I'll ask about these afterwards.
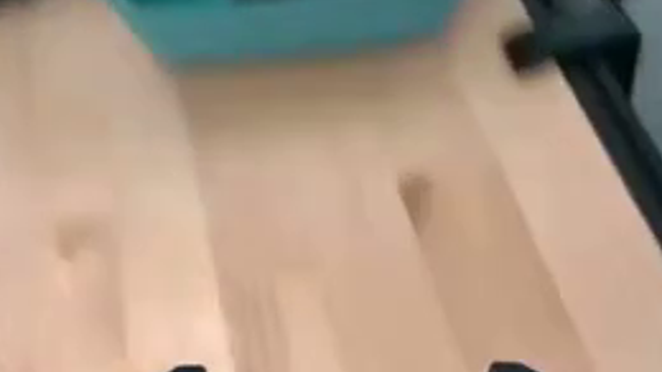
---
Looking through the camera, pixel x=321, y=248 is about 38.0 cm away.
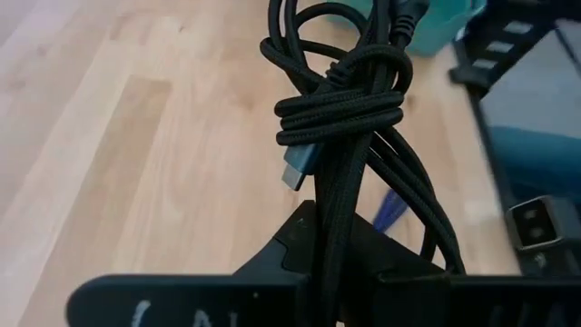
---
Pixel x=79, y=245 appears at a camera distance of 23.5 cm.
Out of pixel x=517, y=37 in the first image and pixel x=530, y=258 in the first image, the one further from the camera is pixel x=517, y=37 in the first image.
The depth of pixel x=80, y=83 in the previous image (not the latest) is 48.4 cm.
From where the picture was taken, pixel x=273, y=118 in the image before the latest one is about 43.2 cm away.
